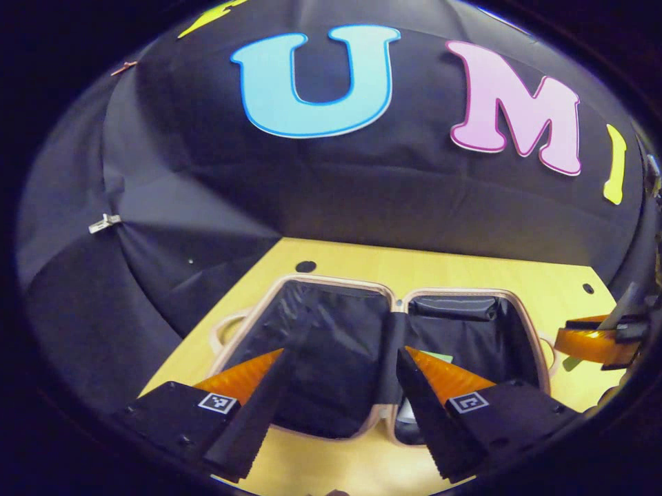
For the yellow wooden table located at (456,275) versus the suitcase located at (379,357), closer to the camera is the suitcase.
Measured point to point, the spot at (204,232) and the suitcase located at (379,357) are 58.0 centimetres apart.
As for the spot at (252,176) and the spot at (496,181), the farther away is the spot at (252,176).
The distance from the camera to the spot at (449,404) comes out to 6.2 centimetres.
